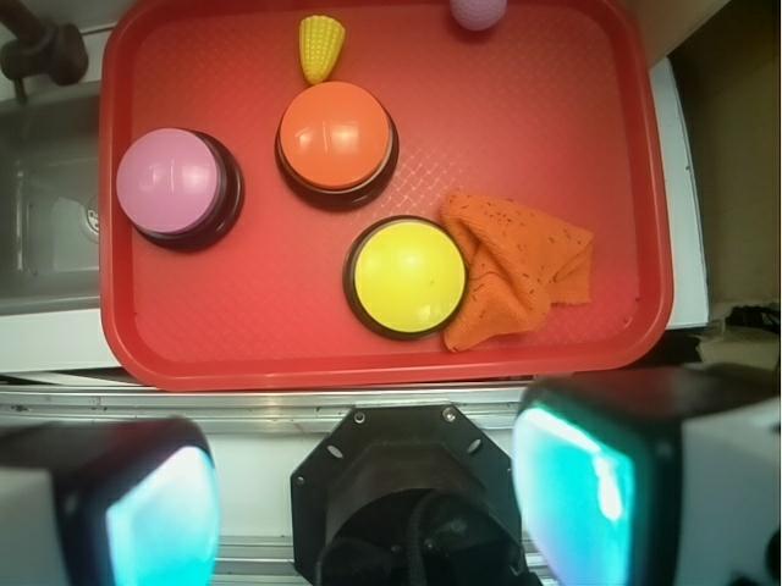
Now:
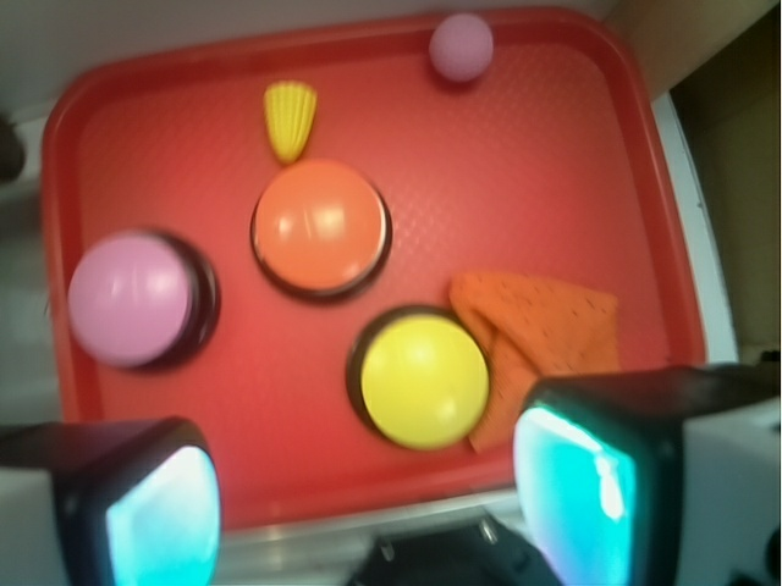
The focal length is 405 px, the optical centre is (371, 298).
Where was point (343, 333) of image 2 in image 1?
[346, 238]
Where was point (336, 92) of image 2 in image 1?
[364, 30]
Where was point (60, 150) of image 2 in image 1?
[120, 58]
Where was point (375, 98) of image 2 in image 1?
[398, 38]
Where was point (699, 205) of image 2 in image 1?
[687, 168]
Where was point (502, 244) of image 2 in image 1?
[496, 177]
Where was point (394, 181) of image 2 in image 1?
[405, 112]
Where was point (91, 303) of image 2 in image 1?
[135, 181]
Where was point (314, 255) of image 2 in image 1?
[327, 159]
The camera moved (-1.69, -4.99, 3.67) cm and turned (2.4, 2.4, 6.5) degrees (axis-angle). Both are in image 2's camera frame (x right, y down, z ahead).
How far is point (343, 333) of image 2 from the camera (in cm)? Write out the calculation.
Match in image 1: (346, 238)
Lens distortion: small
Without the rotation = (346, 238) rotated by (-2.4, -2.4, -6.5) degrees = (323, 259)
Parallax in y = 259 - 333 = -74 px
Pixels from centre = 259 - 298 = -39 px
Depth = (focal length * move down - pixels from centre * move ahead) / parallax = (405 * (-4.99) - (-39) * 3.67) / (-74) = (-2020.95 - (-143.13)) / (-74) = -1877.82 / (-74) = 25.4 cm
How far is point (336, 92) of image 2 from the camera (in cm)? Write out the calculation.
Match in image 1: (364, 30)
Lens distortion: too large to triangulate
Depth ~ 26.9 cm
